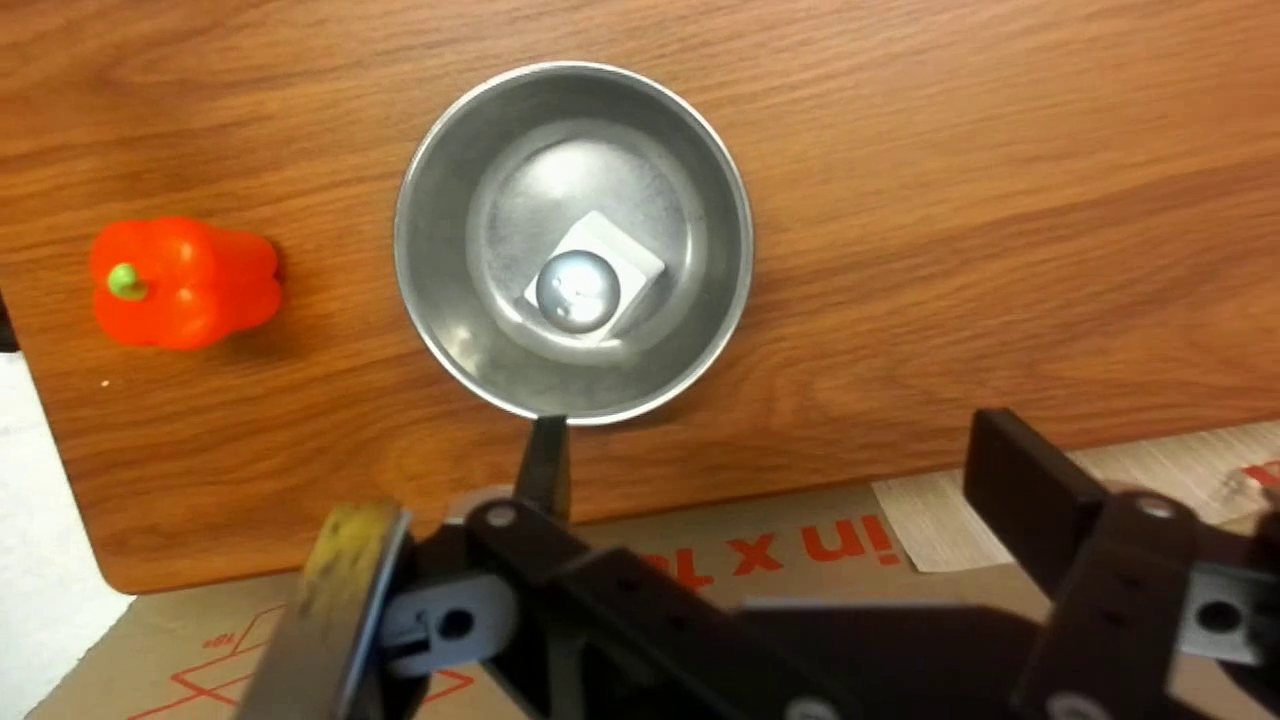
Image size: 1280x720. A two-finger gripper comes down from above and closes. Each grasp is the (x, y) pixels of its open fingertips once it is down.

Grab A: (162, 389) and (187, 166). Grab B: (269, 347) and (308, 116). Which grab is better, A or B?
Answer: A

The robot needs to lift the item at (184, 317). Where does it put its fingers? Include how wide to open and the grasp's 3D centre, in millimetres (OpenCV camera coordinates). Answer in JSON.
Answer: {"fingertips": [[141, 357], [215, 208]], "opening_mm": 63, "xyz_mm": [-163, -27, 259]}

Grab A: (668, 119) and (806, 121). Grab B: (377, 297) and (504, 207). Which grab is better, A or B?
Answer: B

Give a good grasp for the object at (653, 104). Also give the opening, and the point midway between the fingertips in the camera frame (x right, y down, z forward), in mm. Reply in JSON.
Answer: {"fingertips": [[507, 442], [508, 274]], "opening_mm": 65, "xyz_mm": [-50, -1, 278]}

